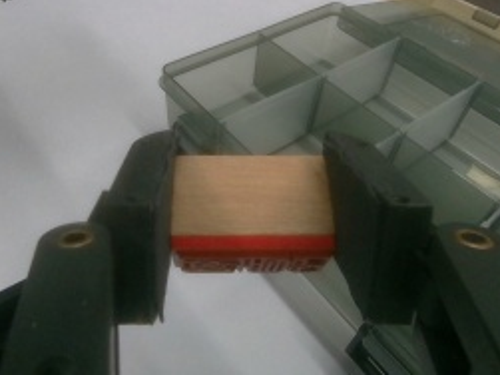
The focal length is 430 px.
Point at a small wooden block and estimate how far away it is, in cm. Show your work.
Location: (253, 222)
Endpoints: (252, 156), (252, 270)
Size in the image = 270 - 156 = 114 px
True size ≈ 2.4 cm
Distance = focal length × true size / size in the image = 430 × 2.4 / 114 = 9.1 cm
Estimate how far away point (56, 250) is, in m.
0.063
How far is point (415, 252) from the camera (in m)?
0.071
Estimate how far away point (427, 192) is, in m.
0.188
